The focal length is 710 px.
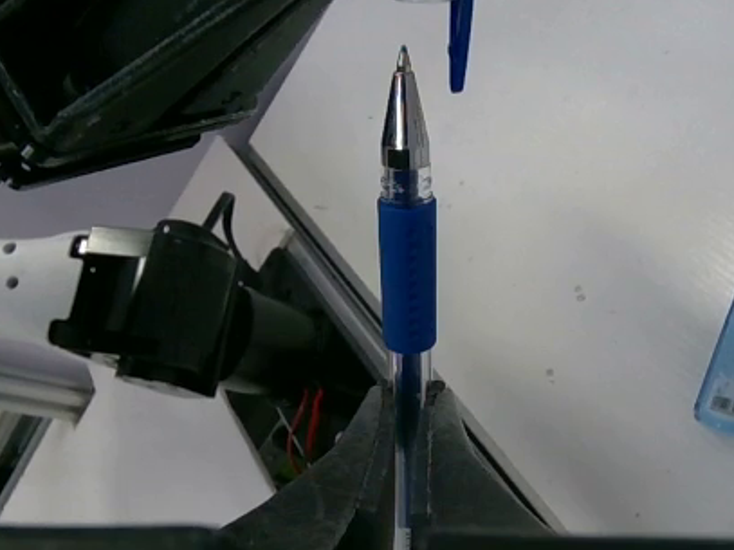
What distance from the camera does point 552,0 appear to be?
411mm

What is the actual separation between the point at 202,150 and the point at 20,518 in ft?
1.43

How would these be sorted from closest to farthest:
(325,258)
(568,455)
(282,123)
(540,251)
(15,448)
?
(568,455) < (540,251) < (325,258) < (282,123) < (15,448)

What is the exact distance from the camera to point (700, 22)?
1.081 ft

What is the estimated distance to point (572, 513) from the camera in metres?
0.29

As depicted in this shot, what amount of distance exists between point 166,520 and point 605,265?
0.40m

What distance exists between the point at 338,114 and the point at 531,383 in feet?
0.97

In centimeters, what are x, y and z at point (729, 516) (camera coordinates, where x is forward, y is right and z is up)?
(24.6, 13.5, -9.0)

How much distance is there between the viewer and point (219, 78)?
14.4 centimetres

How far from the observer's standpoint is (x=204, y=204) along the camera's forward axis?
657 millimetres

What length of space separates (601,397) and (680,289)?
58mm

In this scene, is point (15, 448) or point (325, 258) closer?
point (325, 258)

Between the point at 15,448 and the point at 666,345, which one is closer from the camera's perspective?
the point at 666,345

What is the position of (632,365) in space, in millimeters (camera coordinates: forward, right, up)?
(298, 116, -39)

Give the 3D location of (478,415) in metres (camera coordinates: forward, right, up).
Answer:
(0.353, 0.057, -0.071)

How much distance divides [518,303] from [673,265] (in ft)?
0.28

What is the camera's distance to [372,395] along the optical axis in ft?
0.46

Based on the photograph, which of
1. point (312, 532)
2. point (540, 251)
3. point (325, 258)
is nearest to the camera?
point (312, 532)

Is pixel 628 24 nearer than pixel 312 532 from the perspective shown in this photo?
No

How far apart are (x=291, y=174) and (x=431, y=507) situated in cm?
50.9

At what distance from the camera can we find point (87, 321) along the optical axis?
0.36m

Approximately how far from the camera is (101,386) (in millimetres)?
715

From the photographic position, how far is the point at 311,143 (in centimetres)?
56.8
